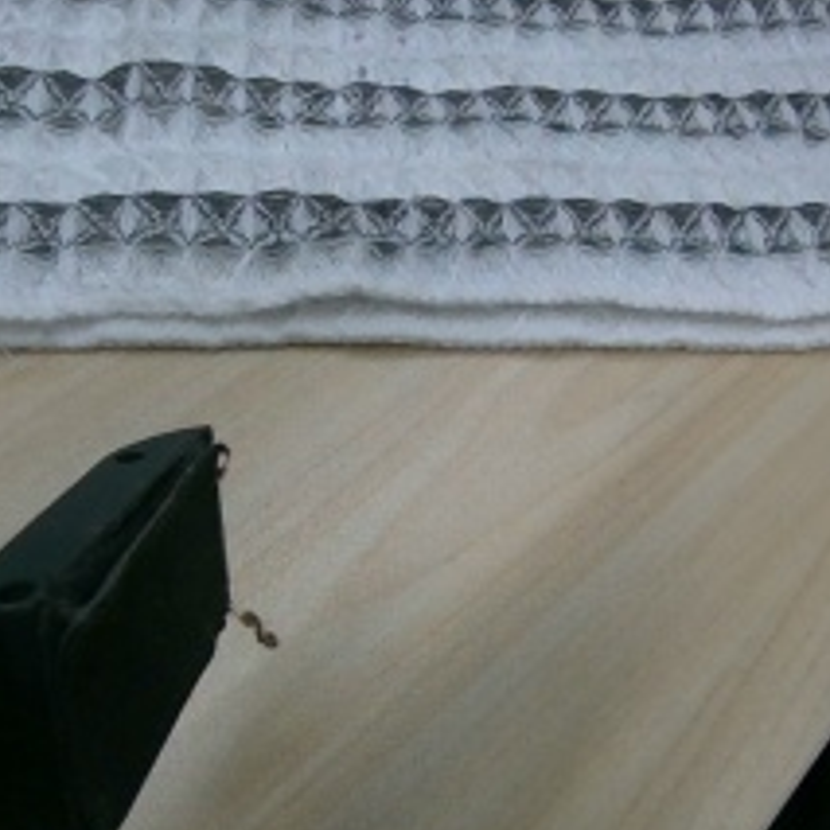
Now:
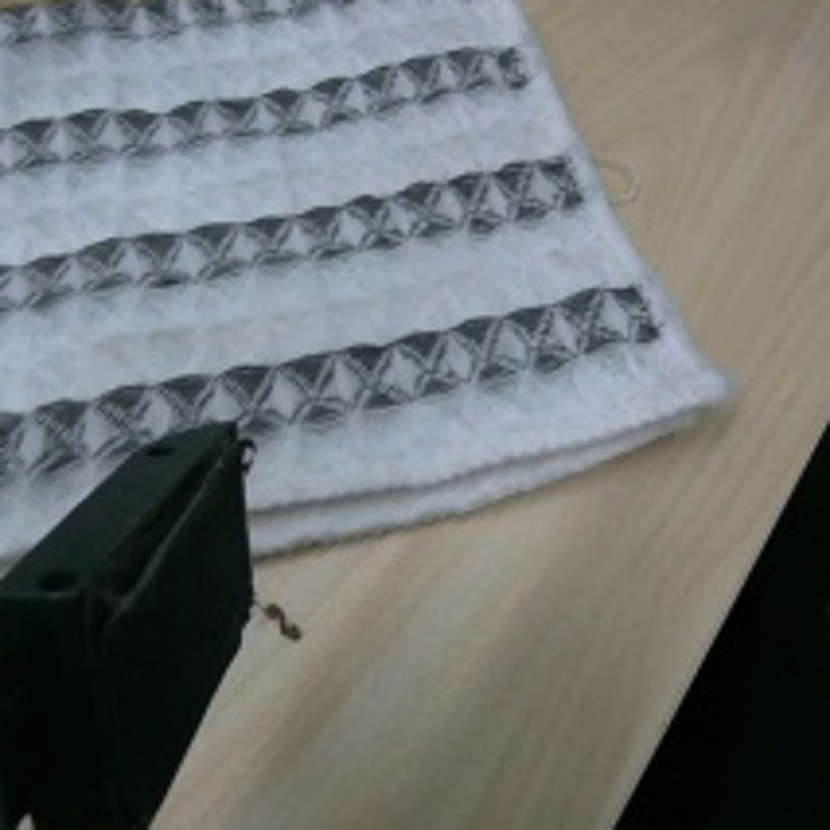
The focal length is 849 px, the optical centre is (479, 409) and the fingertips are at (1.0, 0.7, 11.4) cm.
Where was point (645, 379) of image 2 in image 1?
out of view
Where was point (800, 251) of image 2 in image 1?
out of view
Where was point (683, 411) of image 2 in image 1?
out of view
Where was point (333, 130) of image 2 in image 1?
[684, 38]
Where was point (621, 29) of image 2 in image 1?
out of view
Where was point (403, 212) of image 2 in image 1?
[747, 112]
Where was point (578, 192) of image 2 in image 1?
out of view
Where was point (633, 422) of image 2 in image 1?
out of view
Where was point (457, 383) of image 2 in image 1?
[801, 249]
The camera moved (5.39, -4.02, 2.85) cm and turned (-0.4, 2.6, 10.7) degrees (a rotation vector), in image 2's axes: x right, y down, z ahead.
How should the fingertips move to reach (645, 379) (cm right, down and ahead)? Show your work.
Same point in image 1: out of view, so can't triangulate
Depth ≈ 14.9 cm
Right of the camera = (x - centre x) · depth / focal length = (645 - 479) · 14.9 / 849 = 2.9 cm
Down from the camera = (y - centre y) · depth / focal length = (379 - 409) · 14.9 / 849 = -0.5 cm
Offset = (right, down, depth) - fingertips = (2.9, -0.5, 14.9) - (1.0, 0.7, 11.4) = (1.9, -1.2, 3.5) cm
Would the fingertips close on that exact spot? no
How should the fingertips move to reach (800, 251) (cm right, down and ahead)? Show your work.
Same point in image 1: out of view, so can't triangulate
Depth ≈ 17.5 cm
Right of the camera = (x - centre x) · depth / focal length = (800 - 479) · 17.5 / 849 = 6.6 cm
Down from the camera = (y - centre y) · depth / focal length = (251 - 409) · 17.5 / 849 = -3.3 cm
Offset = (right, down, depth) - fingertips = (6.6, -3.3, 17.5) - (1.0, 0.7, 11.4) = (5.6, -4.0, 6.1) cm
Would the fingertips close on that exact spot? no
